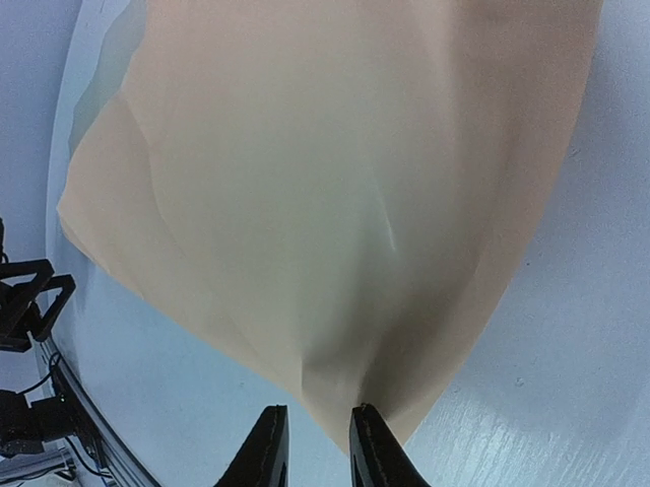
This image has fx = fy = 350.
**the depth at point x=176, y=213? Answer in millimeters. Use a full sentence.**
Looking through the camera, point x=176, y=213 is about 201 mm away.

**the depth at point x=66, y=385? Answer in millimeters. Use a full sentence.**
Looking through the camera, point x=66, y=385 is about 399 mm away.

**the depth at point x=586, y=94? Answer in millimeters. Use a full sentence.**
Looking through the camera, point x=586, y=94 is about 80 mm away.

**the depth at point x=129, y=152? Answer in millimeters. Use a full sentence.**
Looking through the camera, point x=129, y=152 is about 240 mm away.

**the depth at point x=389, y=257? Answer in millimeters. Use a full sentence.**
Looking through the camera, point x=389, y=257 is about 123 mm away.

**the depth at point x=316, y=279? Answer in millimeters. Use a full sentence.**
Looking through the camera, point x=316, y=279 is about 143 mm away.

